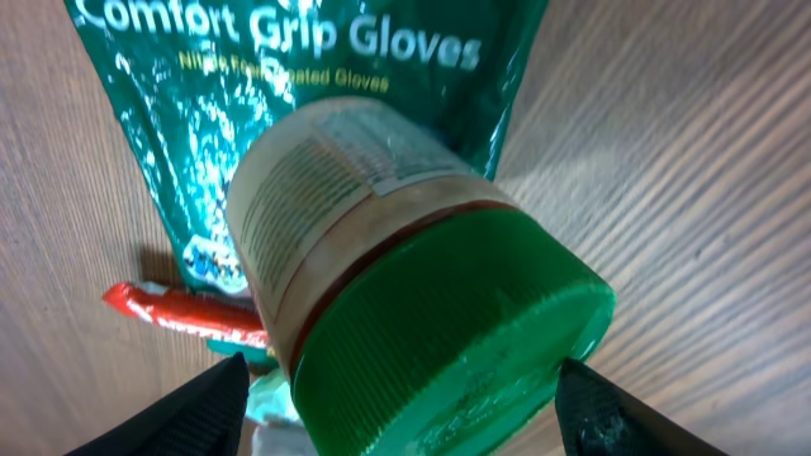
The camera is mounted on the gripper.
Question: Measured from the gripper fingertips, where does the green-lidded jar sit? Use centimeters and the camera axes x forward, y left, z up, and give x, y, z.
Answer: (-2.5, -0.5, 2.2)

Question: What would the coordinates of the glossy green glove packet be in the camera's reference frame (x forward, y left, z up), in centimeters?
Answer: (12.8, 5.9, 5.0)

